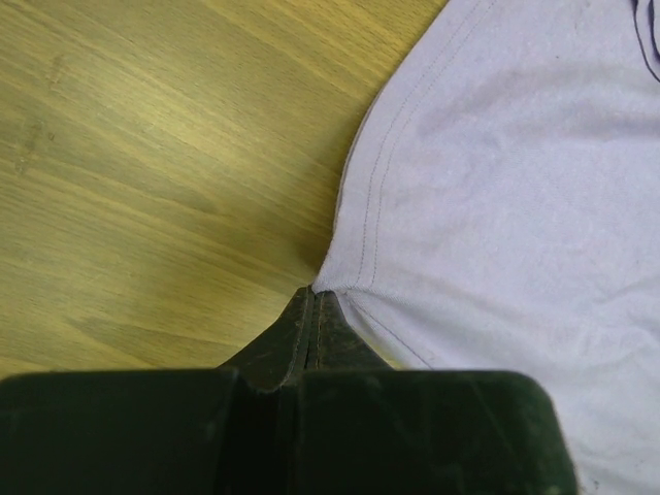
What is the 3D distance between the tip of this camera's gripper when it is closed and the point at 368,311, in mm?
62

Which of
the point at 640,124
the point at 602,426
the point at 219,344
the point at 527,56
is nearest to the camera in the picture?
the point at 219,344

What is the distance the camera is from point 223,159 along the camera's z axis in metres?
0.187

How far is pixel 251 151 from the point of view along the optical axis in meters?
0.191

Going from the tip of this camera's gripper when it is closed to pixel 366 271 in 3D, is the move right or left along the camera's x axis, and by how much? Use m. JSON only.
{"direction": "right", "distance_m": 0.023}

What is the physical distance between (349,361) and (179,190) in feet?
0.444

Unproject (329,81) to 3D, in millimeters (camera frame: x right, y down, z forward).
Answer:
(-2, -84, 197)

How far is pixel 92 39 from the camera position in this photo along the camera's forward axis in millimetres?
165

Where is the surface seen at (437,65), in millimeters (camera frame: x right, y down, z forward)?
(55, -98, 209)

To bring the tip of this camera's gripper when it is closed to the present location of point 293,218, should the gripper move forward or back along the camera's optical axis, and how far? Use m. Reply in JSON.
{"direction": "forward", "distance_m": 0.052}

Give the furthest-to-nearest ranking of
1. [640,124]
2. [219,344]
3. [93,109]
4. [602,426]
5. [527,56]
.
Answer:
1. [602,426]
2. [640,124]
3. [527,56]
4. [219,344]
5. [93,109]

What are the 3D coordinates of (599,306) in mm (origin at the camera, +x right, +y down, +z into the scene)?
(176, 35, 263)

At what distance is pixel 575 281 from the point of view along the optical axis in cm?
25.3

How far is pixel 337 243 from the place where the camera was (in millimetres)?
194

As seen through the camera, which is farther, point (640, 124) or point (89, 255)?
point (640, 124)

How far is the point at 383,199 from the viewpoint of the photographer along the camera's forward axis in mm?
204

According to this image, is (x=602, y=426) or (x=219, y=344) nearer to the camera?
(x=219, y=344)

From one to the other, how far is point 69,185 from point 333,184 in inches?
4.65

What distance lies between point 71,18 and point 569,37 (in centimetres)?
25.2

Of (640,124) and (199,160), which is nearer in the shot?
(199,160)

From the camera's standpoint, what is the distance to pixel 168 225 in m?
0.184

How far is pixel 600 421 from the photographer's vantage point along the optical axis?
0.280 metres

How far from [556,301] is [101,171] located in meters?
0.260

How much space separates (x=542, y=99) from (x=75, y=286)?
258 millimetres

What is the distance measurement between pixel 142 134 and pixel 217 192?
1.56 inches

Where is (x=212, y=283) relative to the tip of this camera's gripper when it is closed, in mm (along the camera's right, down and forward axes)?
(-52, -2, 44)

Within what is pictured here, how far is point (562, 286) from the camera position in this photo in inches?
9.85
